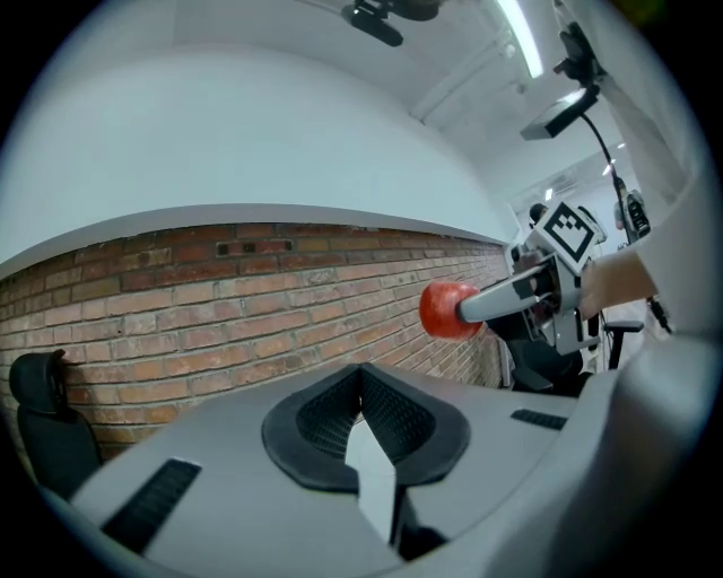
<question>Could you estimate how far the apple @ 449,309 is from the camera in cm? Leave out the unit.</question>
<answer>16.6</answer>
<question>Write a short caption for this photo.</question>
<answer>A fisheye view from a gripper camera shows a pale surface in a room with a brick wall.</answer>
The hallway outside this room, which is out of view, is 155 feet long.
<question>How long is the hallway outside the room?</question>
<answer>The hallway is 155 feet long.</answer>
<question>At what distance from the camera does the spot at 208,237 appear in cm? Leave out the unit.</question>
<answer>37.6</answer>
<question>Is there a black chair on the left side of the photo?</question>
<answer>Yes, there is.</answer>
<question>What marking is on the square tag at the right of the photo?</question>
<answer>It has a black-and-white pattern like a square fiducial marker.</answer>
<question>How much distance separates the camera from the spot at 240,340 in cm? Leave out the unit.</question>
<answer>38.0</answer>
